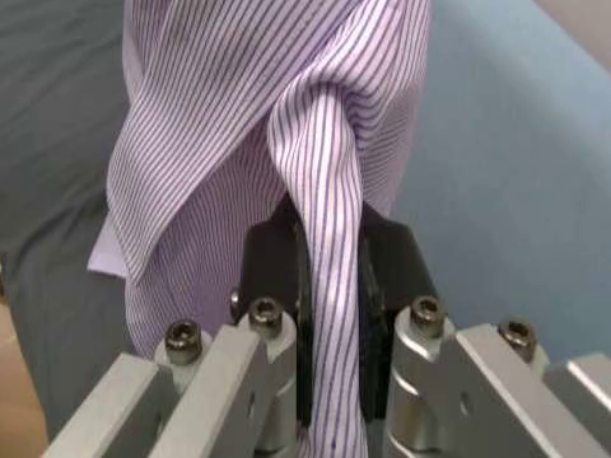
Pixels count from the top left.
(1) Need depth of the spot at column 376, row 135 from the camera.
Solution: The depth of the spot at column 376, row 135 is 13.2 centimetres.
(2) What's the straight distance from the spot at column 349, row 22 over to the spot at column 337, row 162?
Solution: The straight-line distance between the spot at column 349, row 22 and the spot at column 337, row 162 is 3.1 centimetres.
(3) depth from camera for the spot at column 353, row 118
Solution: Along the camera's viewing axis, the spot at column 353, row 118 is 12.6 centimetres out.
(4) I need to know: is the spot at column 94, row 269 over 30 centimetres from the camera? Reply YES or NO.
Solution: YES
